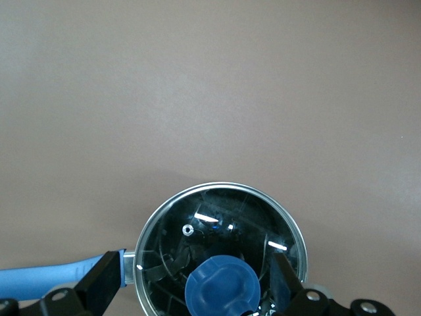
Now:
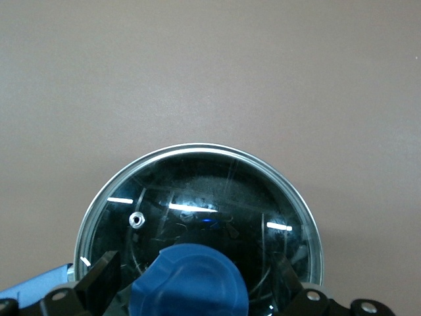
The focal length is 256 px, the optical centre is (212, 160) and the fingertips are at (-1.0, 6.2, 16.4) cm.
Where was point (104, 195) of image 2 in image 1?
[164, 207]
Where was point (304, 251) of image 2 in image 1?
[294, 261]
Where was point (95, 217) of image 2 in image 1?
[154, 220]
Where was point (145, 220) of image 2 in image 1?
[193, 230]
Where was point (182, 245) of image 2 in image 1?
[223, 256]
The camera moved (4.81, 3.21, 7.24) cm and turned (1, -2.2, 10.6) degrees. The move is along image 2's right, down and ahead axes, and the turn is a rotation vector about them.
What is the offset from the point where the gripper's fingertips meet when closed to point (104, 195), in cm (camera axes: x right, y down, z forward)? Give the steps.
Same point in image 1: (164, 207)
Lens distortion: small
With the camera's turn undone = (164, 207) rotated by (-1, 2.2, -10.6) degrees = (184, 218)
Disparity in x = 184 - 104 = 80 px
Pixels from centre = 184 - 212 = -28 px
Depth = (focal length * move right - pixels from centre * move ahead) / disparity = (256 * 4.81 - (-28) * 7.24) / 80 = (1231.36 - (-202.72)) / 80 = 1434.08 / 80 = 17.9 cm
Right of the camera = (x - centre x) * depth / focal length = (104 - 212) * 17.9 / 256 = -7.6 cm
Down from the camera = (y - centre y) * depth / focal length = (195 - 160) * 17.9 / 256 = 2.4 cm
Offset = (right, down, depth) - fingertips = (-7.6, 2.4, 17.9) - (-1.0, 6.2, 16.4) = (-6.6, -3.8, 1.5) cm
Between the fingers? no
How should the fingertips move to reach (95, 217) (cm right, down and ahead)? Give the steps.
Same point in image 1: (154, 220)
Lens distortion: small
With the camera's turn undone = (154, 220) rotated by (-1, 2.2, -10.6) degrees = (176, 233)
Disparity in x = 176 - 95 = 81 px
Pixels from centre = 176 - 212 = -36 px
Depth = (focal length * move right - pixels from centre * move ahead) / disparity = (256 * 4.81 - (-36) * 7.24) / 81 = (1231.36 - (-260.64)) / 81 = 1492 / 81 = 18.4 cm
Right of the camera = (x - centre x) * depth / focal length = (95 - 212) * 18.4 / 256 = -8.4 cm
Down from the camera = (y - centre y) * depth / focal length = (217 - 160) * 18.4 / 256 = 4.1 cm
Offset = (right, down, depth) - fingertips = (-8.4, 4.1, 18.4) - (-1.0, 6.2, 16.4) = (-7.4, -2.1, 2.0) cm
Between the fingers? no
